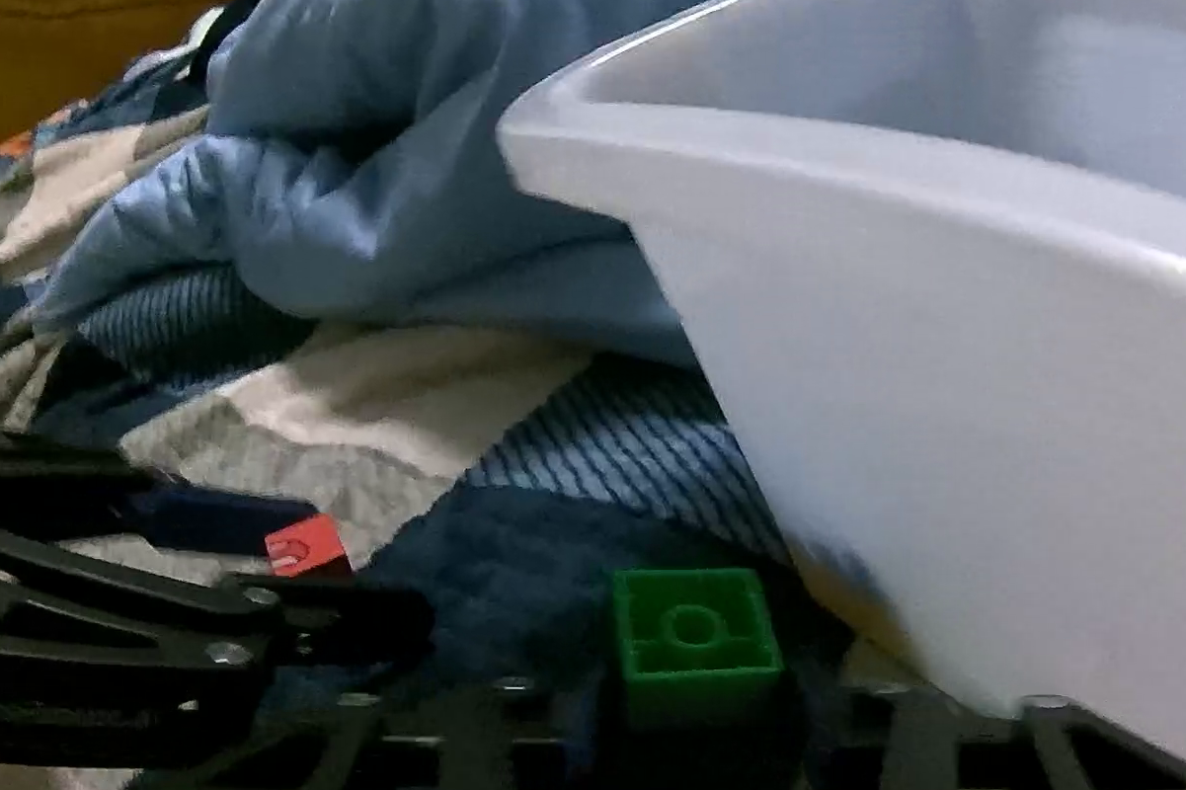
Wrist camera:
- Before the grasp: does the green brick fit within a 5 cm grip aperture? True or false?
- true
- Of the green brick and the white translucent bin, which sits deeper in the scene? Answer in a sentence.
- Between the green brick and the white translucent bin, the one lying at greater depth is the green brick.
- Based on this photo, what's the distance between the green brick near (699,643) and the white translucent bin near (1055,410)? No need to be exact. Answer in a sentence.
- The distance from the green brick to the white translucent bin is 10 cm.
